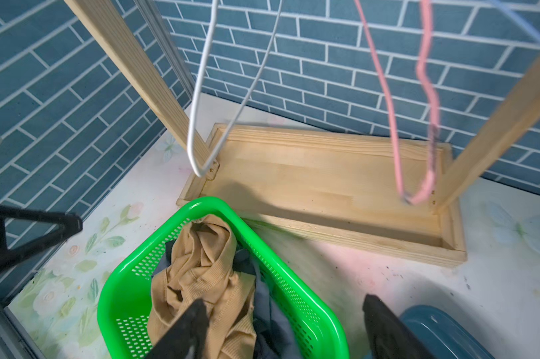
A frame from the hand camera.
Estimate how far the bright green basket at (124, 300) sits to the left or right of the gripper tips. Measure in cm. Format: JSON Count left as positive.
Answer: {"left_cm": 28.1}
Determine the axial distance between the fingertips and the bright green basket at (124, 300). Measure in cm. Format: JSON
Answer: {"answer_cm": 20.4}
